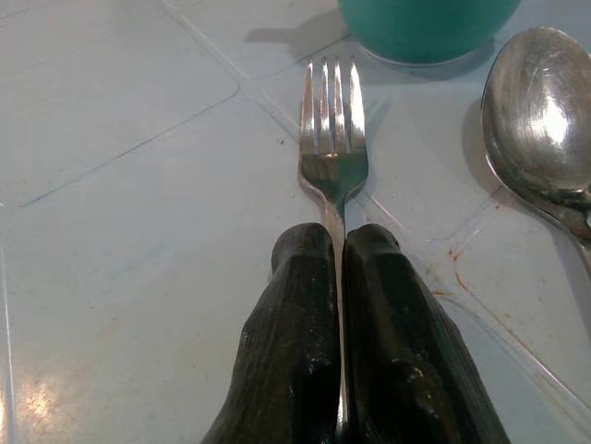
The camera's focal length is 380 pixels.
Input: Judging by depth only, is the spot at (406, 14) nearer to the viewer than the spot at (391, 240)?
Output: No
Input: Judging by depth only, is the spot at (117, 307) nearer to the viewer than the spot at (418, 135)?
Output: Yes
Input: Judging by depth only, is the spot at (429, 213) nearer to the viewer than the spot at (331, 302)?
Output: No
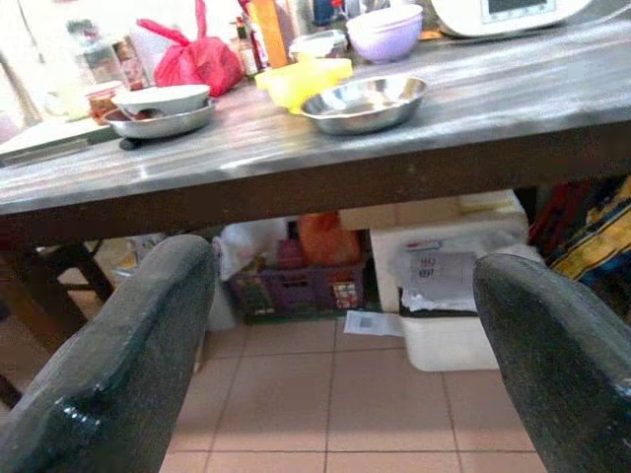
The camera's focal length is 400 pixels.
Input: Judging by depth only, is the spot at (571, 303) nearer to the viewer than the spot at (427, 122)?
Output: Yes
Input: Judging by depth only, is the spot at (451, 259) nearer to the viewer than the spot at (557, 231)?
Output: Yes
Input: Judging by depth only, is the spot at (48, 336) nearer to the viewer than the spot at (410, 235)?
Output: Yes
